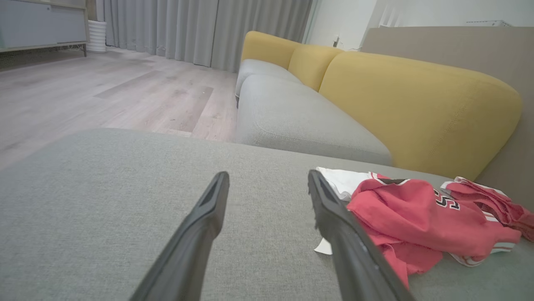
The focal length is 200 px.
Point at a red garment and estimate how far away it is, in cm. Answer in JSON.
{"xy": [419, 225], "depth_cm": 23.2}
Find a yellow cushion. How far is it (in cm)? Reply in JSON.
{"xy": [440, 111], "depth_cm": 66.4}
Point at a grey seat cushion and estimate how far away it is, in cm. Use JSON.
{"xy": [290, 120], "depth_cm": 71.7}
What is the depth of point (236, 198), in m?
0.280
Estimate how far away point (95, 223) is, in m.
0.206
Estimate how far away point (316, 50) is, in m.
1.852
